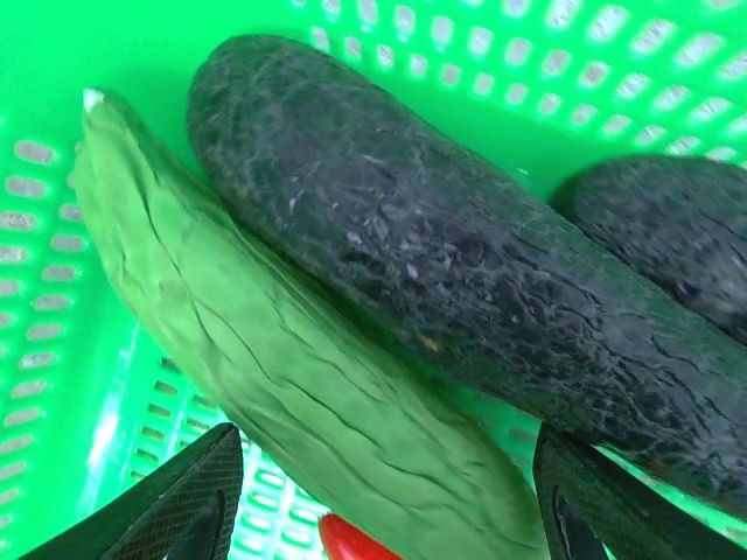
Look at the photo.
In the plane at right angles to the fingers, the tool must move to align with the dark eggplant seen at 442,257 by 1 centimetre right and 4 centimetres up.
